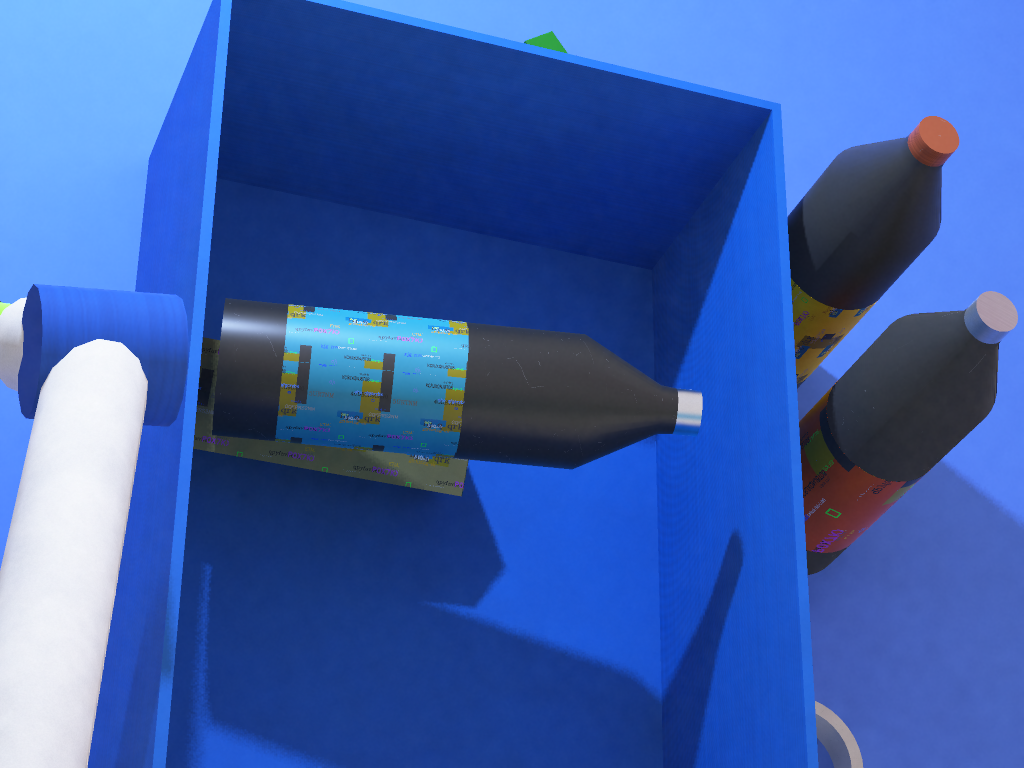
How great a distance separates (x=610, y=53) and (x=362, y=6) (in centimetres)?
39.9

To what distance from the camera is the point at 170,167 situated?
1682 millimetres

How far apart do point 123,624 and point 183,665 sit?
0.102 m

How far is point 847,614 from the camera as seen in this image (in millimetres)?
1811

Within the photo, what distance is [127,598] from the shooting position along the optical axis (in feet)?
4.980

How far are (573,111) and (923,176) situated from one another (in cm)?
24.9

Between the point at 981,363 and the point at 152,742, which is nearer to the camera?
the point at 152,742

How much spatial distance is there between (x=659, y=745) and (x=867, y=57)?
688 millimetres

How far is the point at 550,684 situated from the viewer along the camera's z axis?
1.694 metres

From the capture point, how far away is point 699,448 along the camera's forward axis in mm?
1738

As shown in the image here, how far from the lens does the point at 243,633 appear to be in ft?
5.355

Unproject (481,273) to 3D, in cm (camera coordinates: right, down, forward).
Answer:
(-2.3, -8.2, 184.3)

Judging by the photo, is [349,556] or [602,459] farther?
[602,459]

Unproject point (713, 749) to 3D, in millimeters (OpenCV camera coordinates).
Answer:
(132, 239, 1616)

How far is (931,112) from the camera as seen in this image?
82.35 inches

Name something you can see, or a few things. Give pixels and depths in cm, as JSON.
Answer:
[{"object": "bottle", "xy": [862, 233], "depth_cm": 167.6}]

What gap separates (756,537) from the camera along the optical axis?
161.3 centimetres
